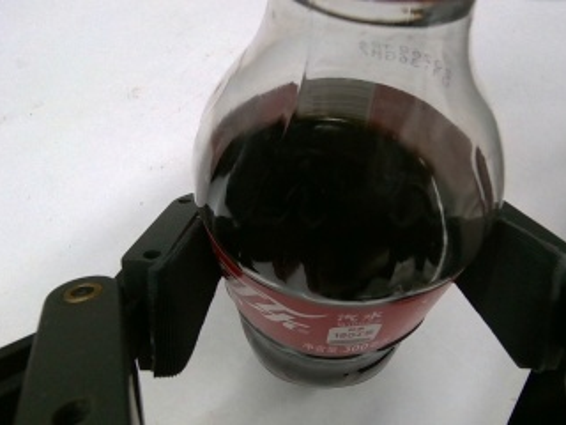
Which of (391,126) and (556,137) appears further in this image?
(556,137)

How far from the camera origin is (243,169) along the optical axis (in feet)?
0.229

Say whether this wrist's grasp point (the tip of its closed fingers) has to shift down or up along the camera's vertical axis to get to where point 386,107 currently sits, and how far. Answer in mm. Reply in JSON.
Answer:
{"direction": "up", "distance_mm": 19}

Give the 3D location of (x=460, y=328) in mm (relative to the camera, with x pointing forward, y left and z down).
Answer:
(186, -89, 58)

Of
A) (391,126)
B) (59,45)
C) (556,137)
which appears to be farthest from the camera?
(59,45)

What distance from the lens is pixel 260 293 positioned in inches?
2.97

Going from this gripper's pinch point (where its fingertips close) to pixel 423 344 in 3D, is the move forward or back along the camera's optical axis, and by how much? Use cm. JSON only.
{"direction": "forward", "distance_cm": 7.2}

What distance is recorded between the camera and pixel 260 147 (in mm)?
67

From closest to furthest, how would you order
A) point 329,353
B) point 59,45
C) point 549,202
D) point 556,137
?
point 329,353
point 549,202
point 556,137
point 59,45

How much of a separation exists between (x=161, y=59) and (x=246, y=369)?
0.217 meters

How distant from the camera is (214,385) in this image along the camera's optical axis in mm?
172

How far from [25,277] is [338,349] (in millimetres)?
175

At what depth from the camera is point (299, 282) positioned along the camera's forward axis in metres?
0.069

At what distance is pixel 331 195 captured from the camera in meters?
0.064

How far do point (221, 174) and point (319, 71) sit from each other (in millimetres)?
26

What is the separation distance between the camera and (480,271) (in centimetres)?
9.2

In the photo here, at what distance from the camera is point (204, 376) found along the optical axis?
174 millimetres

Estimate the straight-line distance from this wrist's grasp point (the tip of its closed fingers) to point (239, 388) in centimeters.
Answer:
10.4

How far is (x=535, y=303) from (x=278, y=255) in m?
0.054

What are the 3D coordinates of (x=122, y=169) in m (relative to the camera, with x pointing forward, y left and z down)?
(0.228, 0.092, -0.025)

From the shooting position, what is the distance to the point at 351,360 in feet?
0.311

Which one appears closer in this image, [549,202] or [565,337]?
[565,337]

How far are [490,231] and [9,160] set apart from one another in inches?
9.94

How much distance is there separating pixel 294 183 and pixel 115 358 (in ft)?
0.124

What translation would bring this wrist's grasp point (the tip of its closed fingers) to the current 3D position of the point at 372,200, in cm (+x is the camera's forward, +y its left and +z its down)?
(-4.7, 0.2, -0.4)

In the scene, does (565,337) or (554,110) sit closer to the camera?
(565,337)

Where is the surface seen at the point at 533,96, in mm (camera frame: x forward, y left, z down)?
(272, -186, -86)
